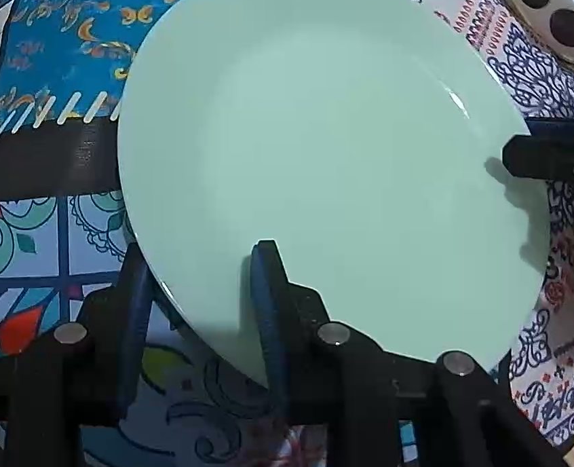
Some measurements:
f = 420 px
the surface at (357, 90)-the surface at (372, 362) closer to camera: The surface at (372, 362)
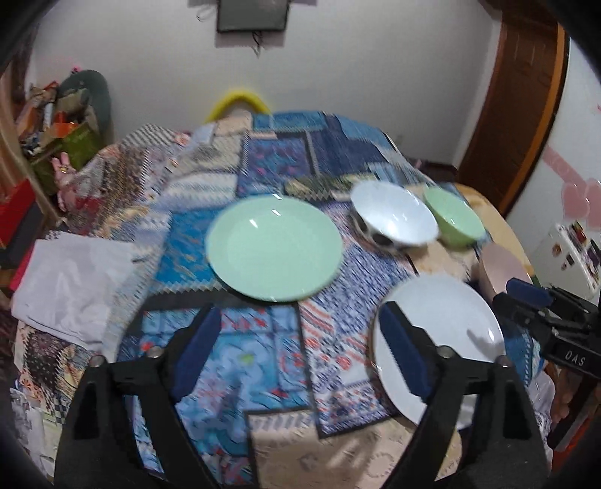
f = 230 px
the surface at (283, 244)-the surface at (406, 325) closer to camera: The surface at (406, 325)
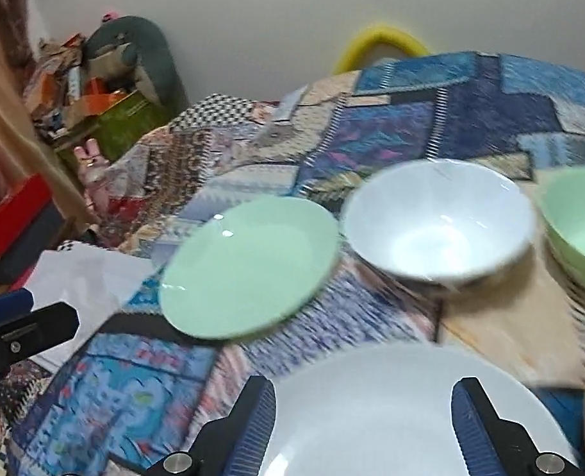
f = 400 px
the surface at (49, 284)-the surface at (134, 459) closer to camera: The surface at (134, 459)
